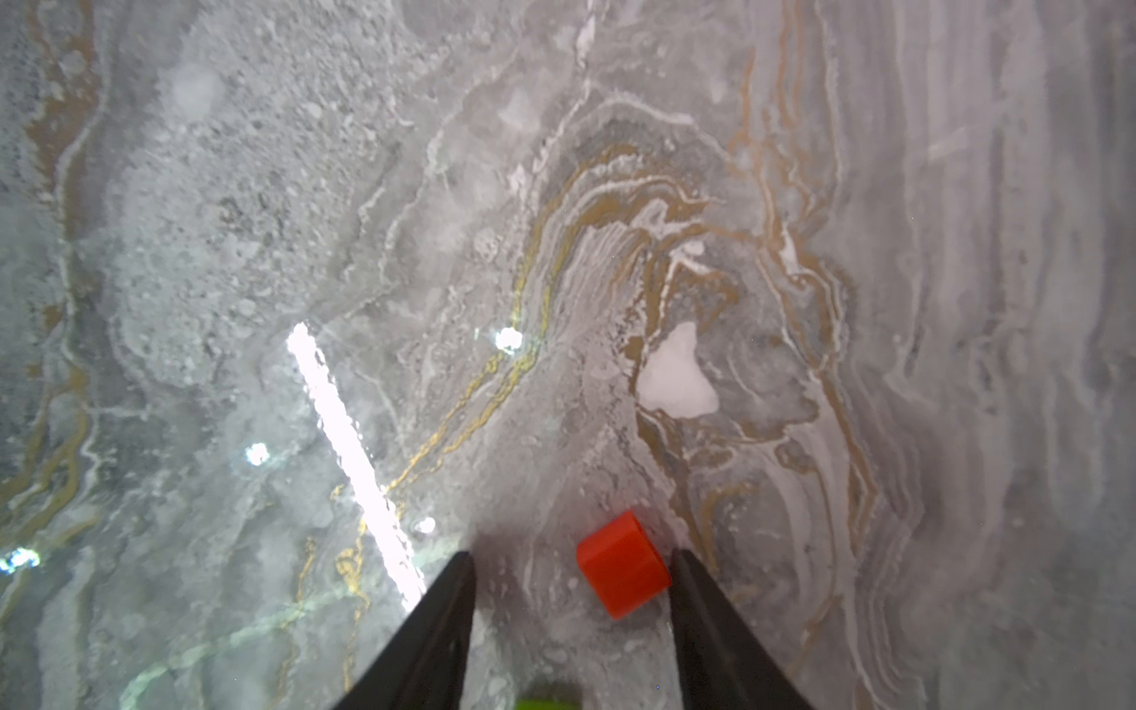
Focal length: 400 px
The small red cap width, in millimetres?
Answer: 17 mm
